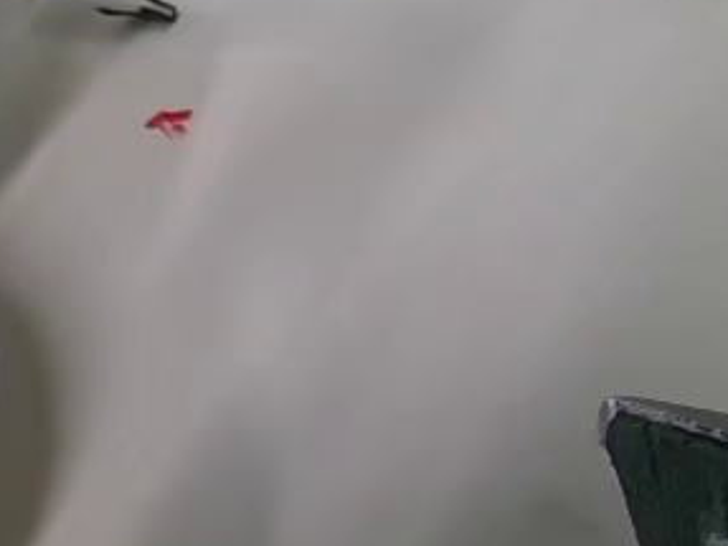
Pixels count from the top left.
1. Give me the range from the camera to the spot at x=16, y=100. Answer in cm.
29.5
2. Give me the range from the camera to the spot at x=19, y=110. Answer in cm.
29.1
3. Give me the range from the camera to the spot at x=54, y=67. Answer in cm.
30.0
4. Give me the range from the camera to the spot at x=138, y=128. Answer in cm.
27.0
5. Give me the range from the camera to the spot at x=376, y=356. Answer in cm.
19.8
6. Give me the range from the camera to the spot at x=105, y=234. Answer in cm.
24.5
